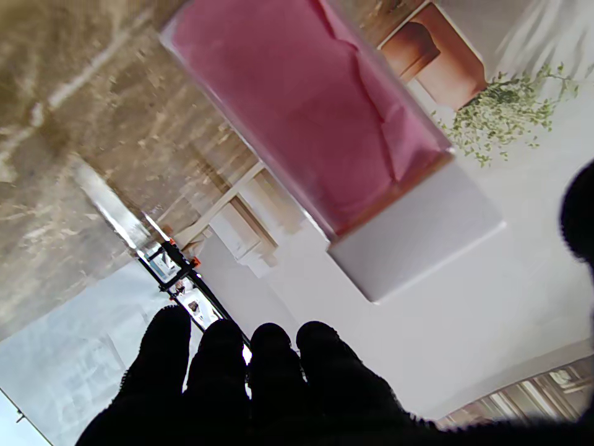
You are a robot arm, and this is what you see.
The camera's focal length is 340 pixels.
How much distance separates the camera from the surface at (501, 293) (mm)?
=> 643 mm
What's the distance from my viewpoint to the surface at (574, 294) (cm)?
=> 61 cm
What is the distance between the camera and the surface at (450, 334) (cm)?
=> 70 cm
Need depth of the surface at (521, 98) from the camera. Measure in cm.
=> 53 cm
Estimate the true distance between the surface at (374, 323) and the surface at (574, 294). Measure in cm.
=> 37 cm
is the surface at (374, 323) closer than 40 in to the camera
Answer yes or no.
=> Yes
